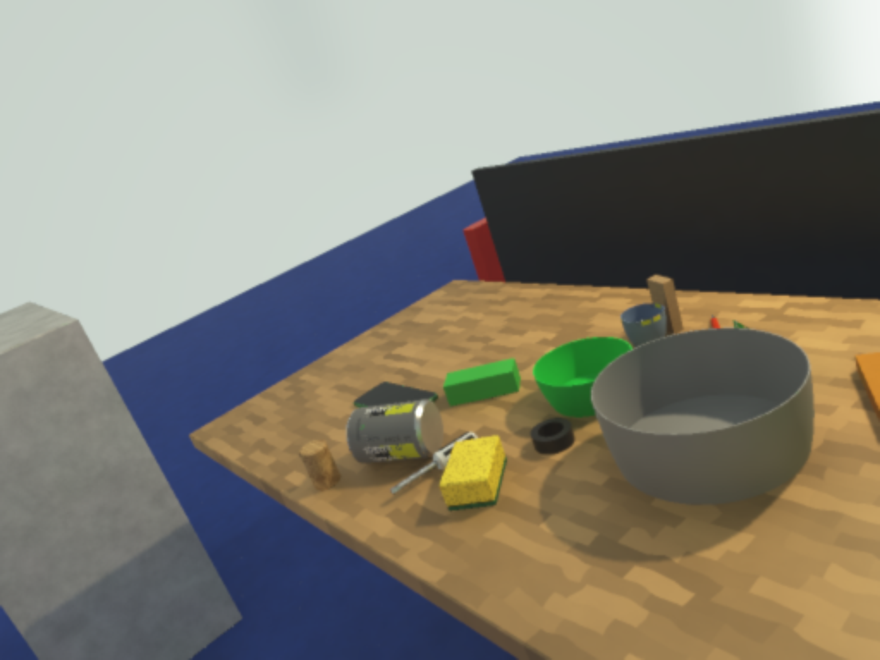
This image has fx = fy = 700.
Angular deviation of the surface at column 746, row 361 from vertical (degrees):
5
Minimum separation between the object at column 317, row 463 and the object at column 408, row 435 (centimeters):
2.5
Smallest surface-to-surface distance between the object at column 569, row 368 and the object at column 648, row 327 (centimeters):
5.0
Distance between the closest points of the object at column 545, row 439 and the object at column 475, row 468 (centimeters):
3.6
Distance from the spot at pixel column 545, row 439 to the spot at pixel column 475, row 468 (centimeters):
9.8
